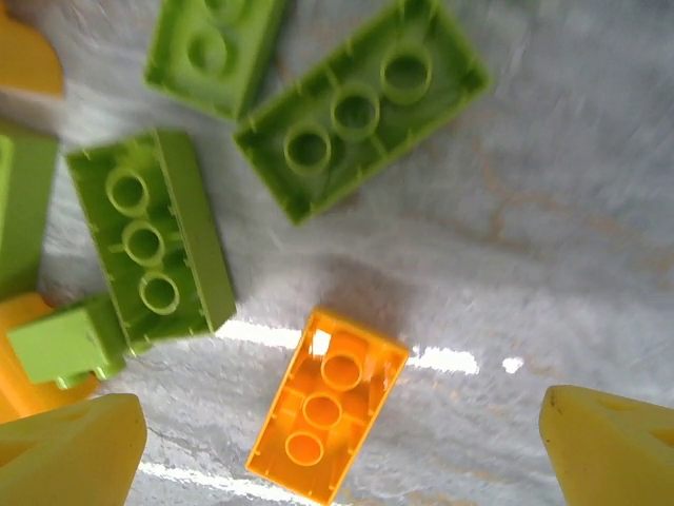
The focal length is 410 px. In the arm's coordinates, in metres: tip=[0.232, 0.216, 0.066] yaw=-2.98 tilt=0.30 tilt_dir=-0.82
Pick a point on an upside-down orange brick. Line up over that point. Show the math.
Upside-down orange brick: at (326, 416)
Spot straight below the gripper: (362, 344)
Gap right in the picture ≈ -0.012 m
Gap up in the picture ≈ -0.025 m
Picture right, in the arm's axes = (cos(yaw), sin(yaw)) = (cos(-2.98), sin(-2.98)) = (-0.987, -0.161)
Picture up, in the arm's axes = (-sin(yaw), cos(yaw)) = (0.161, -0.987)
Move = gap right * picture right + gap up * picture up = -0.012 * (-0.987, -0.161) + (-0.025) * (0.161, -0.987) = (0.008, 0.027) m
Goal = tip + move = (0.232, 0.216) + (0.008, 0.027) = (0.240, 0.243) m
Length of the move = sqrt(0.008^2 + 0.027^2) = 0.028 m
Already lined up (within 0.02 m)? 0.028 >= 0.02, so no
